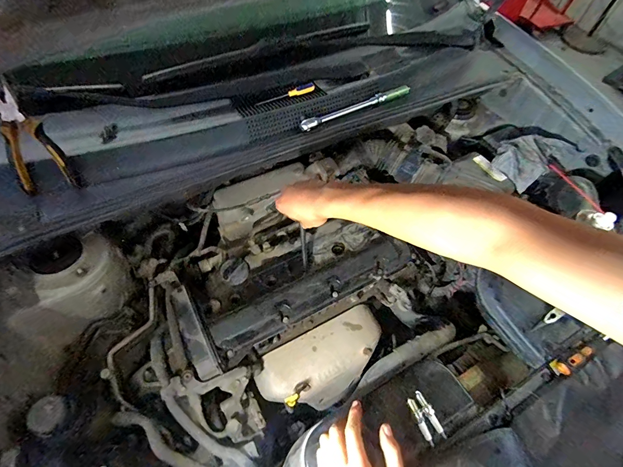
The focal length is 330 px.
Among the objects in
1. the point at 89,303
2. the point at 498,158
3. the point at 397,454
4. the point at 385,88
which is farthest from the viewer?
the point at 498,158

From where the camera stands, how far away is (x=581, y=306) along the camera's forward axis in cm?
28.8

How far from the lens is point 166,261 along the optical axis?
905 millimetres

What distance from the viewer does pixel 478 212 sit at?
14.32 inches

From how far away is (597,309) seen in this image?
0.28m

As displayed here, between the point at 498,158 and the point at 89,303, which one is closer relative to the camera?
the point at 89,303

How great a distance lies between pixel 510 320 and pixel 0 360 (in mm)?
915

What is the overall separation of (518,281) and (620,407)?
45.4 centimetres

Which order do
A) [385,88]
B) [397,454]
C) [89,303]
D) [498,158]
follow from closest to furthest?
[397,454] → [89,303] → [385,88] → [498,158]

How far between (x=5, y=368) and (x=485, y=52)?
1.34m

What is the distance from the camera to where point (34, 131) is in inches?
21.54

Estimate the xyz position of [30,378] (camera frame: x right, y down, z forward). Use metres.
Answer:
(-0.496, 0.255, 0.586)

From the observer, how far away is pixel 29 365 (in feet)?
1.97

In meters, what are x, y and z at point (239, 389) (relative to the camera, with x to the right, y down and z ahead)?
(-0.146, 0.317, 0.674)

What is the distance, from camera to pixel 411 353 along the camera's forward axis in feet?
2.12

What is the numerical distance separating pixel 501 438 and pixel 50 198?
2.798ft

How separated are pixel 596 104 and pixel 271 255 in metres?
0.92

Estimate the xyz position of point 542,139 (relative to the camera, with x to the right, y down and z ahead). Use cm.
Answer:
(63.2, -25.9, 91.1)

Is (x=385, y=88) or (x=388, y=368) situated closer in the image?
(x=388, y=368)

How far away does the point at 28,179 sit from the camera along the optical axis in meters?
0.58

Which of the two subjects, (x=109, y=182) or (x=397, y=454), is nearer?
(x=397, y=454)

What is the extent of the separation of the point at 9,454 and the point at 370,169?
89.6 cm

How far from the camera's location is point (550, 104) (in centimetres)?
91.7
